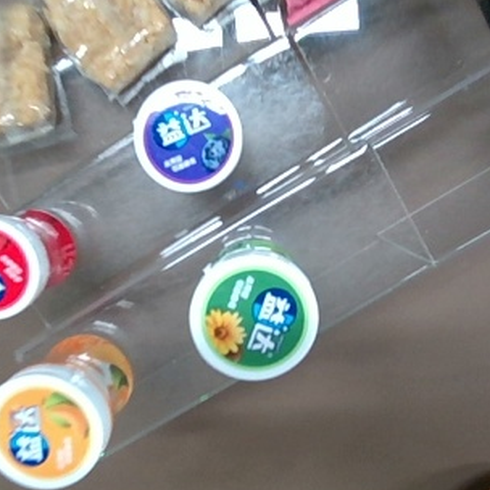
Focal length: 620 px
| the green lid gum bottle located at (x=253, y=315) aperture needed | 57 millimetres |
